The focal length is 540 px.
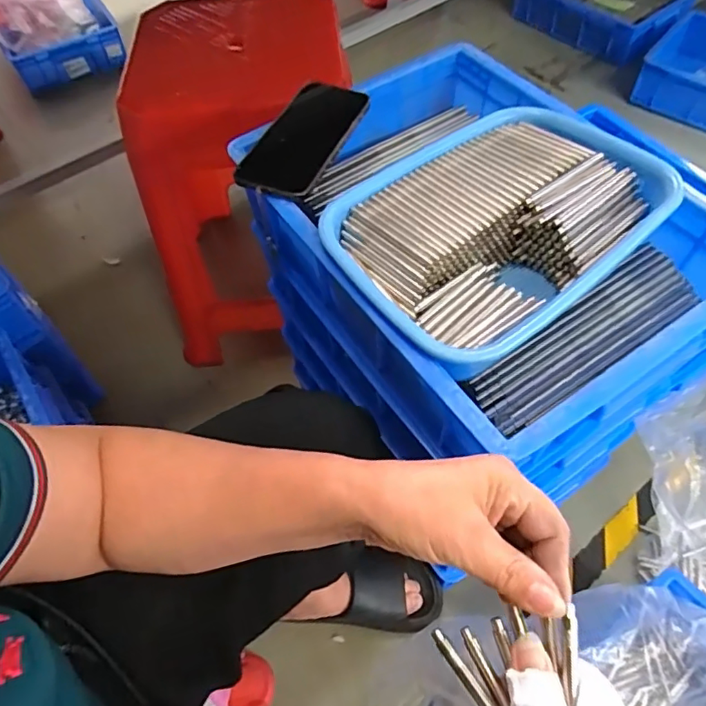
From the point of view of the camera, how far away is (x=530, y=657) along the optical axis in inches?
10.34

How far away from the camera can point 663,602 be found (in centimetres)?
61.9

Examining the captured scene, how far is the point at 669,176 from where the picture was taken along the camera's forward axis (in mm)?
456

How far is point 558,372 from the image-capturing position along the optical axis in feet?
1.467

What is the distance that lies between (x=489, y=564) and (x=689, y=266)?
0.373 metres

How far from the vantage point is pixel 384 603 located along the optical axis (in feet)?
2.287

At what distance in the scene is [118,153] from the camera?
112.2cm

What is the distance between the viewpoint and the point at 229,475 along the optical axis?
0.327m

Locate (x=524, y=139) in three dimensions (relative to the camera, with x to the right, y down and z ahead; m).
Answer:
(0.169, -0.210, 0.527)

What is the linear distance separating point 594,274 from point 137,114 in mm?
551

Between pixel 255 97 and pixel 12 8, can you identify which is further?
pixel 12 8

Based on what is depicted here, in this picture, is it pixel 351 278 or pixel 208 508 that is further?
pixel 351 278

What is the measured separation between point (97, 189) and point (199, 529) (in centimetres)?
105.1

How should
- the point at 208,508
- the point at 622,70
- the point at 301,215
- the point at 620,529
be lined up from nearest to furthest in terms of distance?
the point at 208,508, the point at 301,215, the point at 620,529, the point at 622,70

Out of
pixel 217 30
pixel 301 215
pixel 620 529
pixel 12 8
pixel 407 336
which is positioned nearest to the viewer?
pixel 407 336

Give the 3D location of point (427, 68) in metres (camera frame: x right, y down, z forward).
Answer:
(0.083, -0.317, 0.597)

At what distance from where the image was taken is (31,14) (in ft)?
4.337

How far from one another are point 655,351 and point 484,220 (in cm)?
17.6

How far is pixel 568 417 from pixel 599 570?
556 mm

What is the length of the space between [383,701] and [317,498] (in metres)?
0.515

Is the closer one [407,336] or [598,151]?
[407,336]

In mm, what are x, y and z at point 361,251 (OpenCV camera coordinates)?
(7, -87, 459)

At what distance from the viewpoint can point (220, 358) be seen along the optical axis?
97.4 cm
